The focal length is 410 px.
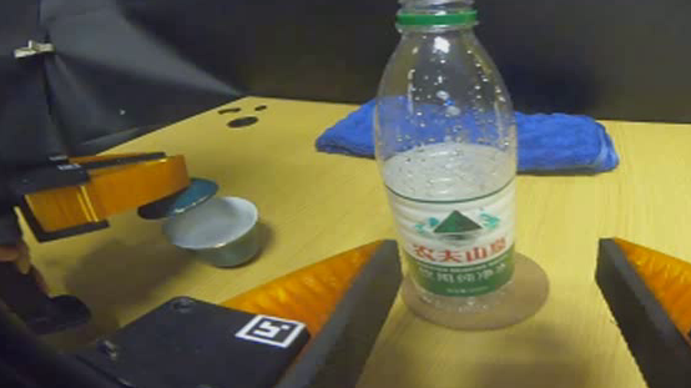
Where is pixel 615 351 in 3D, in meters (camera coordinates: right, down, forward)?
(0.144, 0.113, 0.186)

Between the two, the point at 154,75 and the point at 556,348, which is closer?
the point at 556,348

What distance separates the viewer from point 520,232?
0.32m

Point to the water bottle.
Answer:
[447, 157]

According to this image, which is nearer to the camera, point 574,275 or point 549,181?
point 574,275

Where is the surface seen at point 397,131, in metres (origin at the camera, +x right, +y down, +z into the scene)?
(0.022, -0.031, 0.175)

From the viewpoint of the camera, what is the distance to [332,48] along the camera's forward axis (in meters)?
0.63

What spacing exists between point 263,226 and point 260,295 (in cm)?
28.9

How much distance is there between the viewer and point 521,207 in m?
0.35

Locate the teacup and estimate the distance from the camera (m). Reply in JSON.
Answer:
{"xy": [221, 235], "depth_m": 0.330}

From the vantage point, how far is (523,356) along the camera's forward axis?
20.8cm

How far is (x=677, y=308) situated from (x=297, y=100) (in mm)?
741

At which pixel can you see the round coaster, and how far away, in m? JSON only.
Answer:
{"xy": [521, 301], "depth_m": 0.247}

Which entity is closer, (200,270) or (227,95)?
(200,270)

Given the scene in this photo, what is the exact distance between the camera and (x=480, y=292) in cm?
22.1

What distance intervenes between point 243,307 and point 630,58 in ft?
1.78

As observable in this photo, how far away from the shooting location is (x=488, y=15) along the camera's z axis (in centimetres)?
47.0

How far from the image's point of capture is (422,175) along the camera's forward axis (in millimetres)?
178

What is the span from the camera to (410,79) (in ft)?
0.54

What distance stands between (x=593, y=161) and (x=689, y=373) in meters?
0.38
